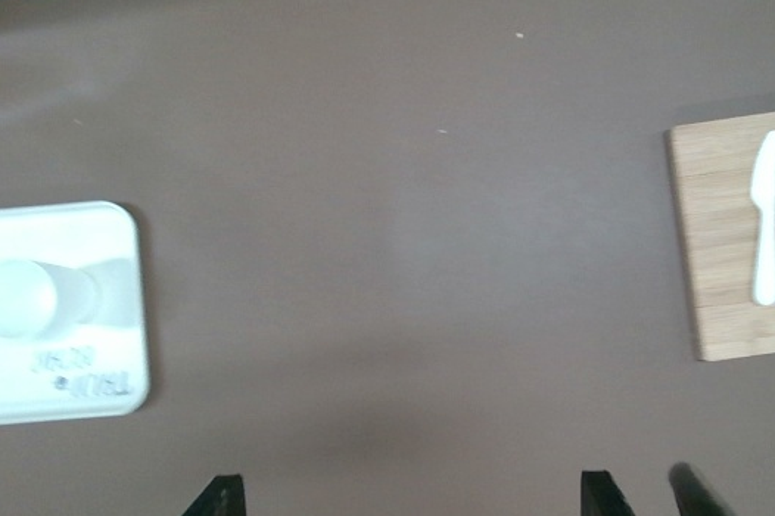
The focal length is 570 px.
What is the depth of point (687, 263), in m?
0.57
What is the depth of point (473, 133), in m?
0.58
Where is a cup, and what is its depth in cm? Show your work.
Pixel: (31, 300)
Endpoints: (38, 261), (38, 338)
Size in the image = 338 - 261 = 77 px
True size ≈ 7.0 cm
Depth = focal length × true size / size in the image = 570 × 7.0 / 77 = 51.8 cm
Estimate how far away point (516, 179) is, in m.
0.58
